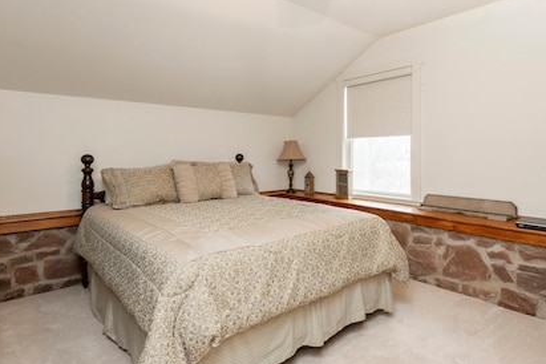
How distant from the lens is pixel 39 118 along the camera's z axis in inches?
123

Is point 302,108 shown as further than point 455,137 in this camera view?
Yes

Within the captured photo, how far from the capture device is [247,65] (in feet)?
11.5

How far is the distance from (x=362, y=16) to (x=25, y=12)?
2.67 m

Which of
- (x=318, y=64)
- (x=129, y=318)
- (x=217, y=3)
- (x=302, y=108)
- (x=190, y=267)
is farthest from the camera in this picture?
(x=302, y=108)

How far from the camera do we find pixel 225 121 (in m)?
4.24

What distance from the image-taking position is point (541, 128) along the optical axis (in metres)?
2.58

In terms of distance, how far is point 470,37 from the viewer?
2.90m

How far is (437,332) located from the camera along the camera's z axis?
2.34 m

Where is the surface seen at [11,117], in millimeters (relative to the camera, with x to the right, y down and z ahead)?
(-2182, -557, 3006)

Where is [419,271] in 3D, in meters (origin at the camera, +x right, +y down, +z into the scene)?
(1.35, 0.81, 3.18)

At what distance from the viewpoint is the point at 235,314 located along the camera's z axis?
1.68m

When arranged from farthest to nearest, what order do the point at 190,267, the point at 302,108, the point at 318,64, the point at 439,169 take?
the point at 302,108 → the point at 318,64 → the point at 439,169 → the point at 190,267

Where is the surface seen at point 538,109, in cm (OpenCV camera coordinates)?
(211, -58, 258)

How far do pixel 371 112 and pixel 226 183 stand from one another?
1.79 meters

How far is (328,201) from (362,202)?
1.26 feet

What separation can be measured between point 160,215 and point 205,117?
178 centimetres

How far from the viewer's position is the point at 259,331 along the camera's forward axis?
1.90 metres

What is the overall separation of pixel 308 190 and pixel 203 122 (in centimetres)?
158

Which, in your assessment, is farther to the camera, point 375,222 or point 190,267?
point 375,222

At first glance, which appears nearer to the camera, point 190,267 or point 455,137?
point 190,267

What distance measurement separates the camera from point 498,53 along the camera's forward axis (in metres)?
2.75

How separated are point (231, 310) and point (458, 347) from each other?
149cm
